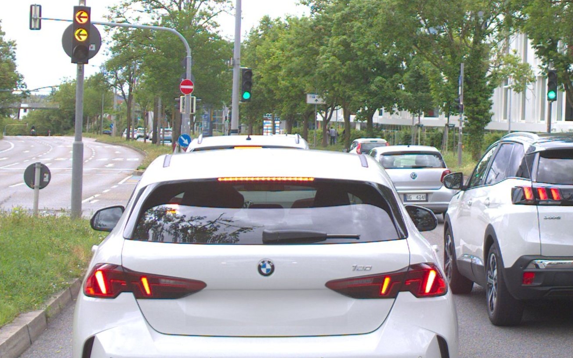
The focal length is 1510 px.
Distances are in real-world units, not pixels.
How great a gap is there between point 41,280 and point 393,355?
739cm

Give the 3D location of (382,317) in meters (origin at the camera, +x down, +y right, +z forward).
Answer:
(0.60, 0.41, 6.53)

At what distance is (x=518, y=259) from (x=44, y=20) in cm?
4798

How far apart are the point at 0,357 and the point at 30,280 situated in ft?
12.2

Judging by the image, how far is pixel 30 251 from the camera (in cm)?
1566

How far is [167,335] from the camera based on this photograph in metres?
6.57

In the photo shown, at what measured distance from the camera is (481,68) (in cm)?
6517

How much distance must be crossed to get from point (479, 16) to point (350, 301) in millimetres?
57920

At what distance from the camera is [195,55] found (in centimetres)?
6495

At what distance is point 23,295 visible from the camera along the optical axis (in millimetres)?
12398

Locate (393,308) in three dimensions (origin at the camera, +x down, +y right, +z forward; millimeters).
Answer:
(558, 463, 6558)

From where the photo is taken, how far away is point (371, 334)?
258 inches

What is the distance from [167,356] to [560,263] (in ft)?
17.0

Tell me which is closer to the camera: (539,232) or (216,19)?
(539,232)

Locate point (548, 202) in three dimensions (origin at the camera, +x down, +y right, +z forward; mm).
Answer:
(177, 1971, 11317)

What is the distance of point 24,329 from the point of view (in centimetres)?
1112

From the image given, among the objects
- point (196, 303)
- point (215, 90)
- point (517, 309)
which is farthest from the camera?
point (215, 90)

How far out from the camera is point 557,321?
11.4 metres

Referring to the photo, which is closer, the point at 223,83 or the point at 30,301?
the point at 30,301

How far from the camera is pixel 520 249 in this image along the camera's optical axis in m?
12.1

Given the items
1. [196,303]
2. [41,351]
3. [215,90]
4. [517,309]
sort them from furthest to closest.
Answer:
[215,90] → [517,309] → [41,351] → [196,303]

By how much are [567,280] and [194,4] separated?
69048 millimetres
